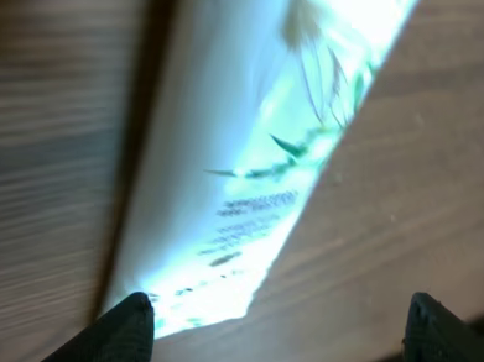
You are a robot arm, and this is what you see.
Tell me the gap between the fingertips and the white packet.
Around 68 millimeters to the white packet.
